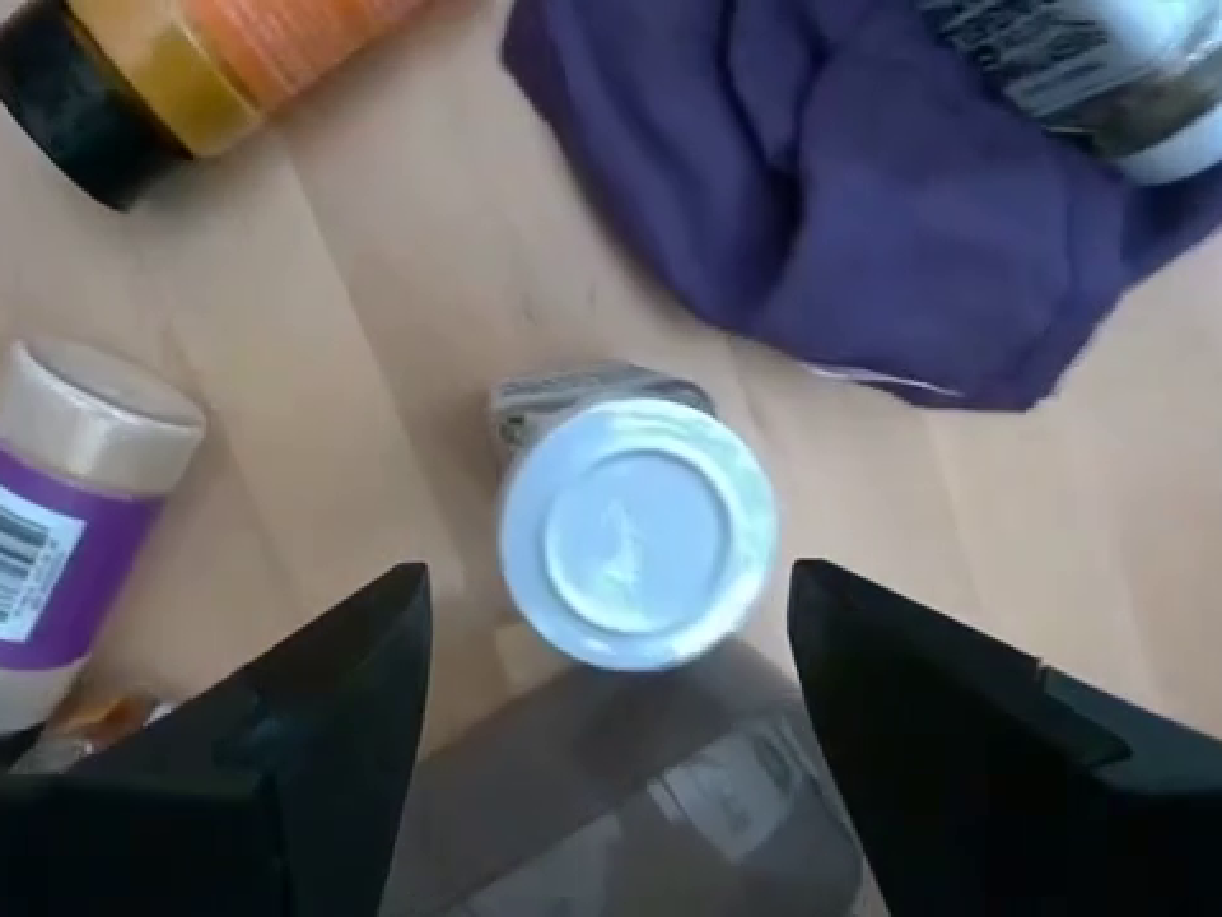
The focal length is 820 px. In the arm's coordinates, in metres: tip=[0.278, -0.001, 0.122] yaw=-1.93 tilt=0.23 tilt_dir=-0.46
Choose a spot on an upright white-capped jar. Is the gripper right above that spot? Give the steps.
Upright white-capped jar: pixel (632, 533)
Where the gripper would land: (599, 556)
Offset right in the picture ≈ 0.005 m
Offset up in the picture ≈ 0.003 m
Picture right, in the arm's axes = (cos(yaw), sin(yaw)) = (cos(-1.93), sin(-1.93)) = (-0.352, -0.936)
Picture up, in the arm's axes = (-sin(yaw), cos(yaw)) = (0.936, -0.352)
Move = offset right × picture right + offset up × picture up = 0.005 × (-0.352, -0.936) + 0.003 × (0.936, -0.352) = (0.001, -0.006) m
Target = tip + move = (0.278, -0.001) + (0.001, -0.006) = (0.279, -0.007) m
Length of the move = √(0.001² + (-0.006)²) = 0.006 m
Lined up (within 0.02 m)? 0.006 < 0.02, so yes
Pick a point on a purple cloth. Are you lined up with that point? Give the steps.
Purple cloth: pixel (841, 177)
Where the gripper would land: (599, 556)
Offset right in the picture ≈ 0.069 m
Offset up in the picture ≈ 0.076 m
Picture right, in the arm's axes = (cos(yaw), sin(yaw)) = (cos(-1.93), sin(-1.93)) = (-0.352, -0.936)
Picture up, in the arm's axes = (-sin(yaw), cos(yaw)) = (0.936, -0.352)
Move = offset right × picture right + offset up × picture up = 0.069 × (-0.352, -0.936) + 0.076 × (0.936, -0.352) = (0.047, -0.091) m
Target = tip + move = (0.278, -0.001) + (0.047, -0.091) = (0.325, -0.092) m
Length of the move = √(0.047² + (-0.091)²) = 0.102 m
Lined up (within 0.02 m)? 0.102 ≥ 0.02, so no
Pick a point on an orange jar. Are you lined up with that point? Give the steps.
Orange jar: pixel (220, 62)
Where the gripper would land: (599, 556)
Offset right in the picture ≈ -0.077 m
Offset up in the picture ≈ 0.094 m
Picture right, in the arm's axes = (cos(yaw), sin(yaw)) = (cos(-1.93), sin(-1.93)) = (-0.352, -0.936)
Picture up, in the arm's axes = (-sin(yaw), cos(yaw)) = (0.936, -0.352)
Move = offset right × picture right + offset up × picture up = -0.077 × (-0.352, -0.936) + 0.094 × (0.936, -0.352) = (0.115, 0.039) m
Target = tip + move = (0.278, -0.001) + (0.115, 0.039) = (0.393, 0.038) m
Length of the move = √(0.115² + 0.039²) = 0.121 m
Lined up (within 0.02 m)? 0.121 ≥ 0.02, so no
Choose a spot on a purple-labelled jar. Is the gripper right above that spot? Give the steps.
Purple-labelled jar: pixel (3, 551)
Where the gripper would land: (599, 556)
Offset right in the picture ≈ -0.129 m
Offset up in the picture ≈ -0.013 m
Picture right, in the arm's axes = (cos(yaw), sin(yaw)) = (cos(-1.93), sin(-1.93)) = (-0.352, -0.936)
Picture up, in the arm's axes = (-sin(yaw), cos(yaw)) = (0.936, -0.352)
Move = offset right × picture right + offset up × picture up = -0.129 × (-0.352, -0.936) + (-0.013) × (0.936, -0.352) = (0.033, 0.125) m
Target = tip + move = (0.278, -0.001) + (0.033, 0.125) = (0.311, 0.124) m
Length of the move = √(0.033² + 0.125²) = 0.129 m
Lined up (within 0.02 m)? 0.129 ≥ 0.02, so no
